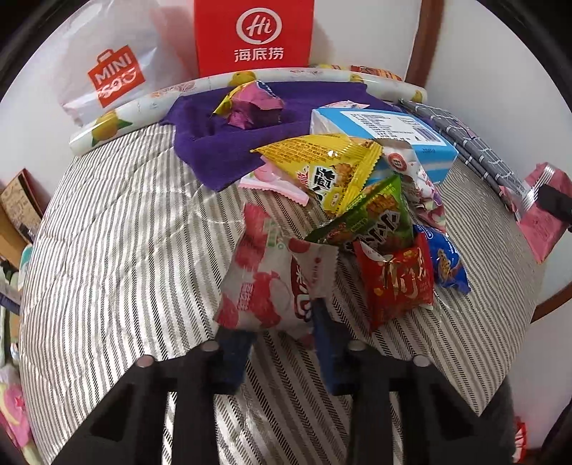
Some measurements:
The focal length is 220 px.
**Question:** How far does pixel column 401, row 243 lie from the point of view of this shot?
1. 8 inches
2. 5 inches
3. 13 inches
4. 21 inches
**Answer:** 2

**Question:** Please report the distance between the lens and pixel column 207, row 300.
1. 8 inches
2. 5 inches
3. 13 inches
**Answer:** 2

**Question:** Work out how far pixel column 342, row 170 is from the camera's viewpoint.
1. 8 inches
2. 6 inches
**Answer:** 2

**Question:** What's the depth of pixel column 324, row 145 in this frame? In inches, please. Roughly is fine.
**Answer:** 5 inches

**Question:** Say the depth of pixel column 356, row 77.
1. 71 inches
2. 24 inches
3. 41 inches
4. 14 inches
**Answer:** 4

